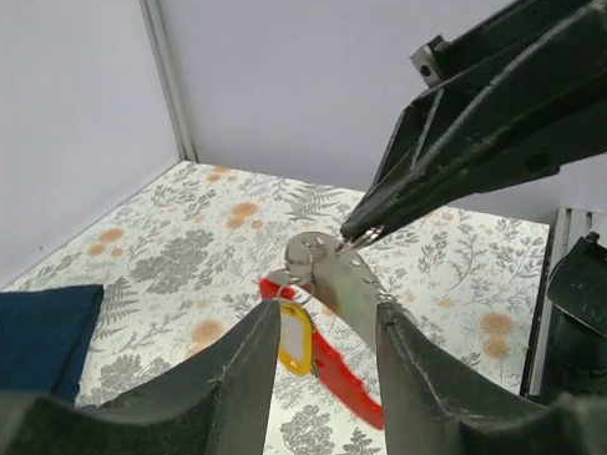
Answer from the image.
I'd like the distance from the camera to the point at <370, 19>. That's 740 mm.
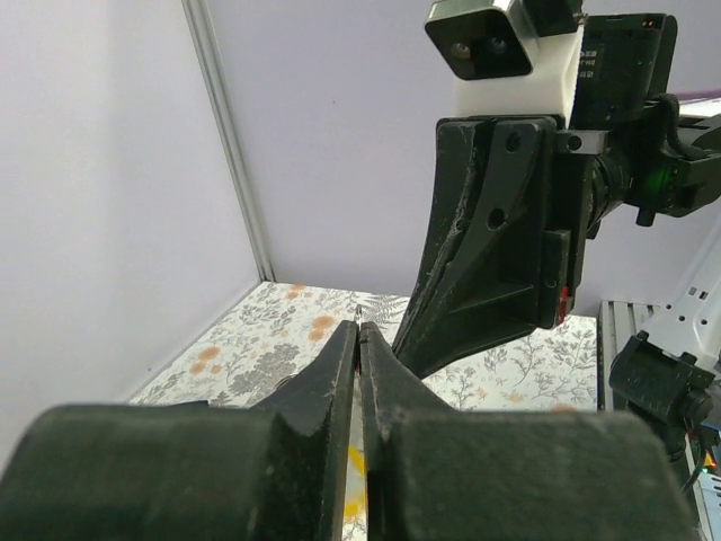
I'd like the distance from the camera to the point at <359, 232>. That's 924 mm.
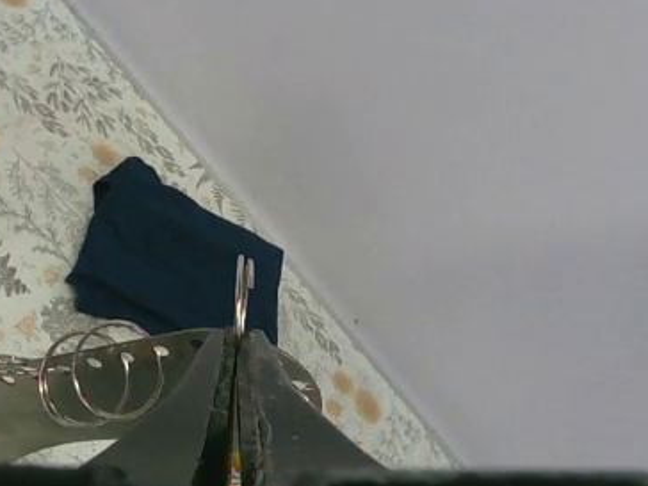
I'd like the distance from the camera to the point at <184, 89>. That's 810 mm.
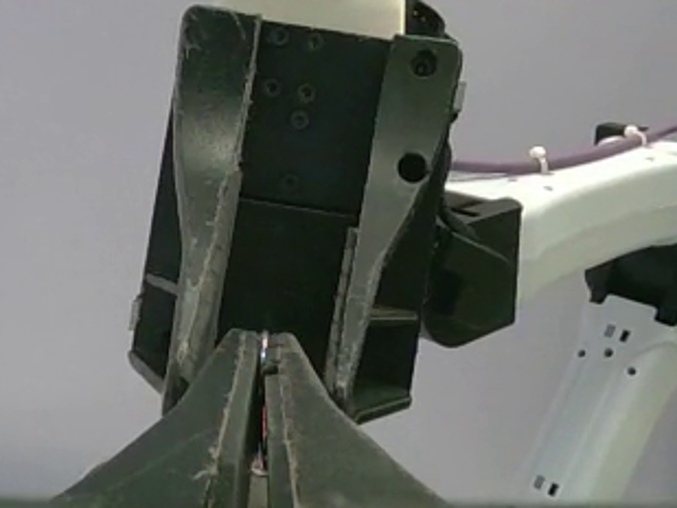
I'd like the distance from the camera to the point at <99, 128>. That's 799 mm.
